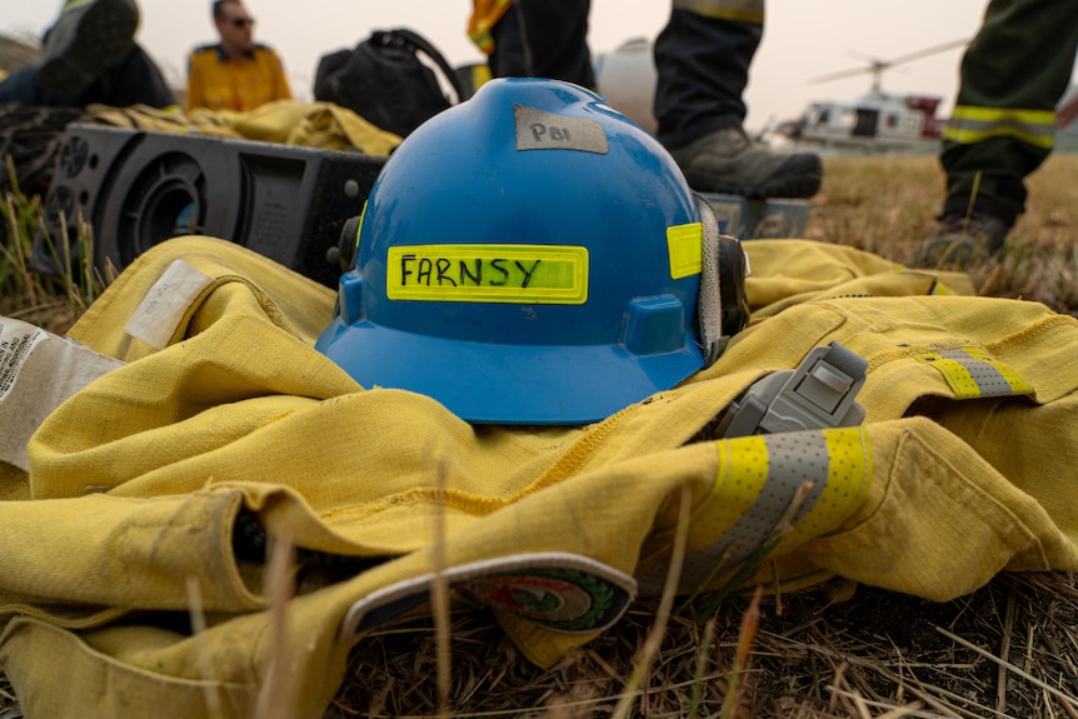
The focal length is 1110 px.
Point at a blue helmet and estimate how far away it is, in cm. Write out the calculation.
Location: (523, 263)
Edges: (320, 338), (699, 214)
Size in the image = sqrt((699 - 320)^2 + (338 - 214)^2) = 399 px
Physical size: about 23.3 cm
Depth = focal length * physical size / size in the image = 1110 * 23.3 / 399 = 64.8 cm
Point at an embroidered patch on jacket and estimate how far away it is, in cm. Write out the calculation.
Location: (513, 593)
Edges: (350, 608), (635, 585)
Size in the image = sqrt((635 - 350)^2 + (608 - 585)^2) = 286 px
Physical size: about 11.4 cm
Depth = focal length * physical size / size in the image = 1110 * 11.4 / 286 = 44.2 cm
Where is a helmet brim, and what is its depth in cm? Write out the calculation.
Location: (508, 374)
Edges: (317, 348), (695, 370)
Size in the image = sqrt((695 - 317)^2 + (370 - 348)^2) = 379 px
Physical size: about 21.7 cm
Depth = focal length * physical size / size in the image = 1110 * 21.7 / 379 = 63.6 cm
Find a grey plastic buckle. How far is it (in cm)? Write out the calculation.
Location: (802, 397)
Edges: (720, 428), (867, 368)
Size in the image = sqrt((867 - 720)^2 + (428 - 368)^2) = 159 px
Physical size: about 7.5 cm
Depth = focal length * physical size / size in the image = 1110 * 7.5 / 159 = 52.4 cm
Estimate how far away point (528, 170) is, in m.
0.64
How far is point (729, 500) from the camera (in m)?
0.45
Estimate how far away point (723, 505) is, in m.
0.45
